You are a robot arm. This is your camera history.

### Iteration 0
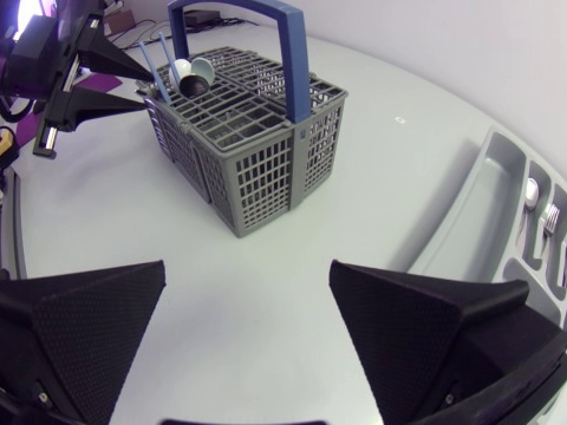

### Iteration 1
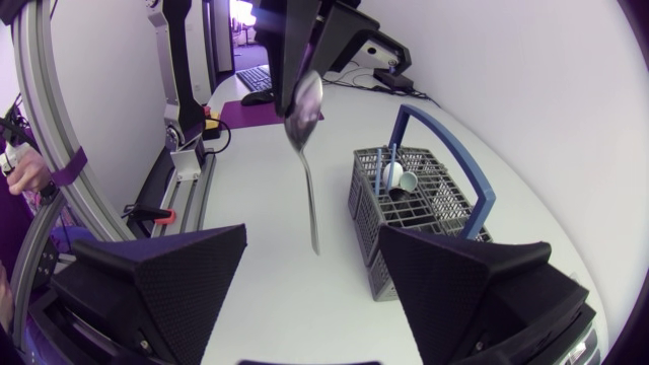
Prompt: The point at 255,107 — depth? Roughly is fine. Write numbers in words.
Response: eighty-one centimetres

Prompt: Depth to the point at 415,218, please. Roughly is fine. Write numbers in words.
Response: twenty-six centimetres

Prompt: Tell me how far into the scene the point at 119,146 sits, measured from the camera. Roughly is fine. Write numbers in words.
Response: one hundred twenty centimetres

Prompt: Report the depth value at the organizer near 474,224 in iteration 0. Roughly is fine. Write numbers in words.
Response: twenty-nine centimetres

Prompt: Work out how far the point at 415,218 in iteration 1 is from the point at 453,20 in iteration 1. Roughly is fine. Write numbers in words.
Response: ninety-one centimetres

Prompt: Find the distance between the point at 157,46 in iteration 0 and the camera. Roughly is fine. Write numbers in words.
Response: seventy-three centimetres

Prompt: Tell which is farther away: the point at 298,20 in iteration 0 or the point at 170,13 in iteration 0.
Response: the point at 170,13 in iteration 0

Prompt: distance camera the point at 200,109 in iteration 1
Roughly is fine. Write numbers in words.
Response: forty centimetres

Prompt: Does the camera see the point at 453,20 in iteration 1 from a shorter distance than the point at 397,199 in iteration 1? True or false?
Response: false

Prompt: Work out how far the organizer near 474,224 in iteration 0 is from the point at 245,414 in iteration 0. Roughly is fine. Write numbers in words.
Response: thirty-three centimetres

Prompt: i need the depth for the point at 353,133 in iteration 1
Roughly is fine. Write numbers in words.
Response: sixty-six centimetres

